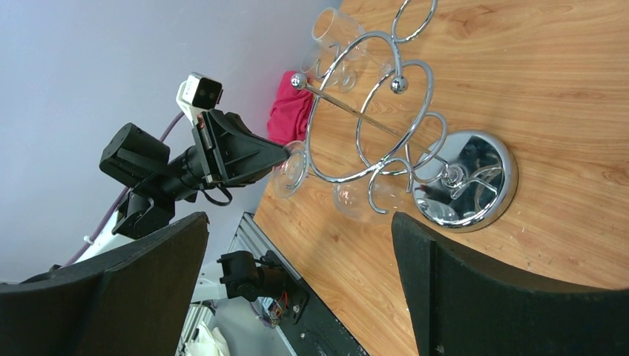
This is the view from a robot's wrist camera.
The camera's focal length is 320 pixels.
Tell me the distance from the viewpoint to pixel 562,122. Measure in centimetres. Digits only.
37.5

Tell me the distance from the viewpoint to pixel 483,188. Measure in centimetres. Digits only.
40.7

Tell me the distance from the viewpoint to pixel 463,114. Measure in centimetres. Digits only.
48.1

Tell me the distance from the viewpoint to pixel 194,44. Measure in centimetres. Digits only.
76.3

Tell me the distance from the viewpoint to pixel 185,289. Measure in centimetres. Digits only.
12.2

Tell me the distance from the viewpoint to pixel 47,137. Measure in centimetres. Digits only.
67.7

